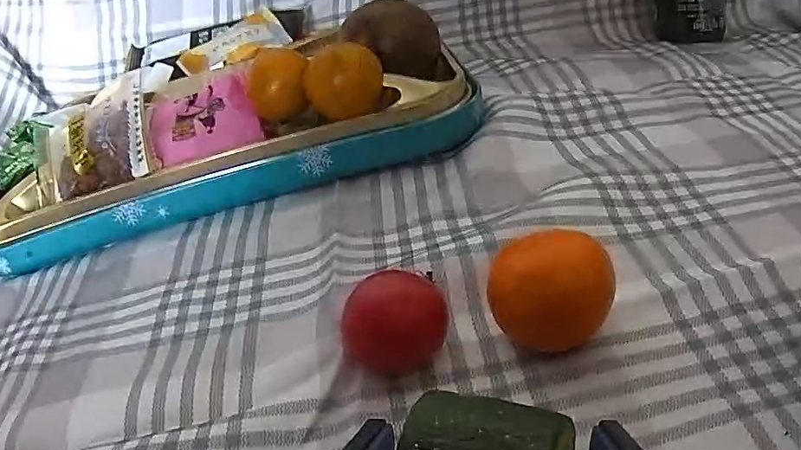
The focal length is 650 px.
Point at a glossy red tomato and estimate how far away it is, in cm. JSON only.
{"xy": [395, 322], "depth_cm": 19.3}
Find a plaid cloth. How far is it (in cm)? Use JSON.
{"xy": [701, 170], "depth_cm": 29.5}
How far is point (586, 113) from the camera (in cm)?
34.6
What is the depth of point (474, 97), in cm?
32.4
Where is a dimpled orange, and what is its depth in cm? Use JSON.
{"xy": [550, 290], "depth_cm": 19.3}
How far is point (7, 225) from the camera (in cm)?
27.2
